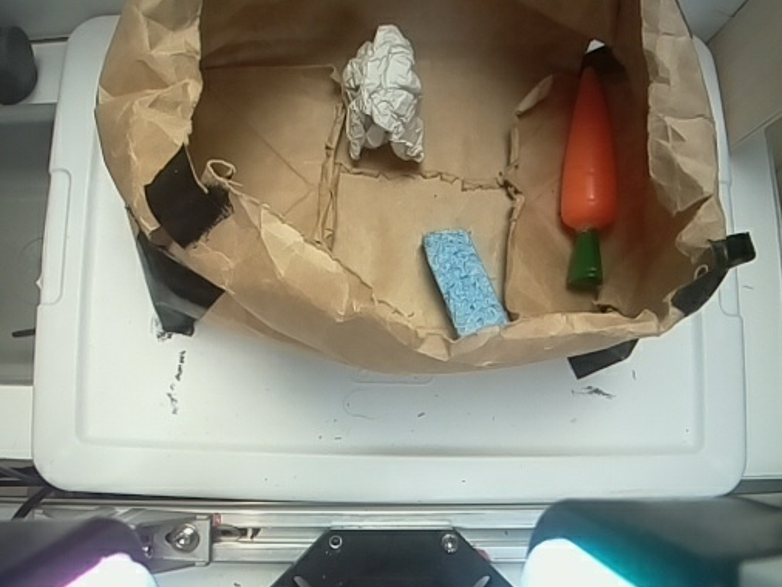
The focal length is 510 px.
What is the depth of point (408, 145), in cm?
26.9
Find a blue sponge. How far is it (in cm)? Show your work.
Pixel: (475, 308)
Edges: (441, 290), (485, 270)
Size in the image = √((485 - 441)² + (290 - 270)²) = 48 px
Real size ≈ 2.5 cm
Depth = focal length · real size / size in the image = 510 · 2.5 / 48 = 26.6 cm
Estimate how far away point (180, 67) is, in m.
0.19
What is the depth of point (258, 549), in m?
0.27
